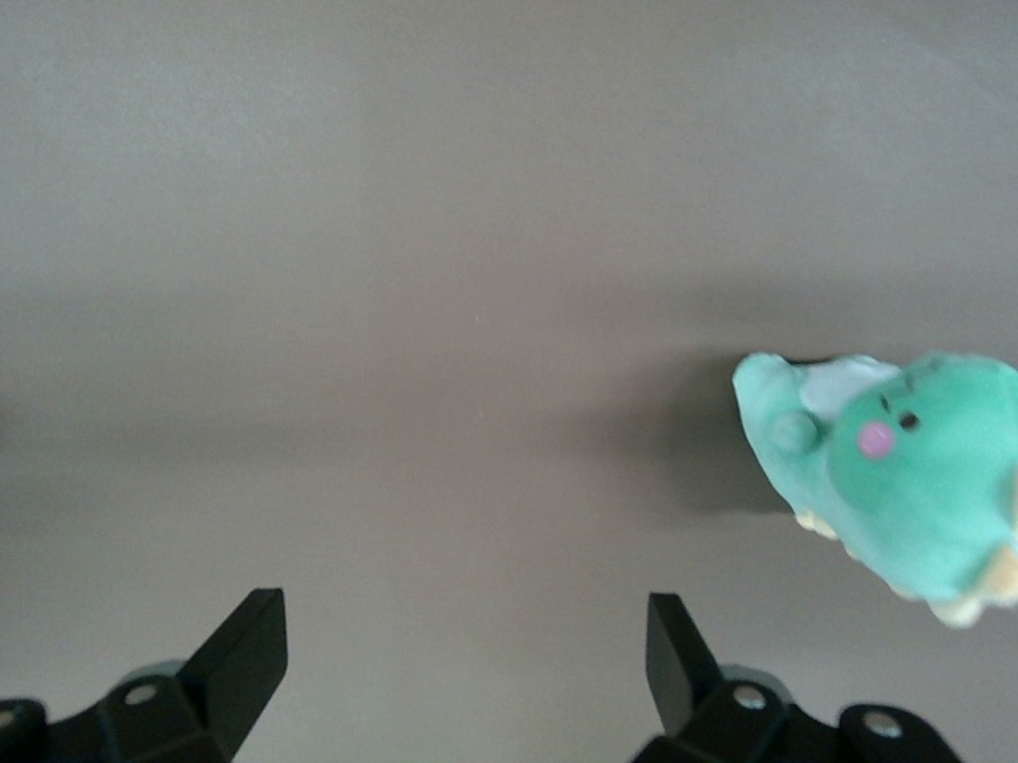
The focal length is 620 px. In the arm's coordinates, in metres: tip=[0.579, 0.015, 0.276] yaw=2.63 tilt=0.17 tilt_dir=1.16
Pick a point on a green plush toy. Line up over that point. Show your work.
Green plush toy: at (891, 477)
Spot straight below the gripper: (486, 358)
Error right in the image: about 0.194 m
Error up in the image: about -0.022 m
Image right, in the arm's axes = (cos(yaw), sin(yaw)) = (cos(2.63), sin(2.63)) = (-0.872, 0.490)
Image up, in the arm's axes = (-sin(yaw), cos(yaw)) = (-0.490, -0.872)
Move = error right * image right + error up * image up = 0.194 * (-0.872, 0.490) + (-0.022) * (-0.490, -0.872) = (-0.158, 0.114) m
Target = tip + move = (0.579, 0.015) + (-0.158, 0.114) = (0.421, 0.129) m
Distance to move = sqrt((-0.158)^2 + 0.114^2) = 0.195 m
Lined up to begin with (within 0.02 m)? 0.195 >= 0.02, so no
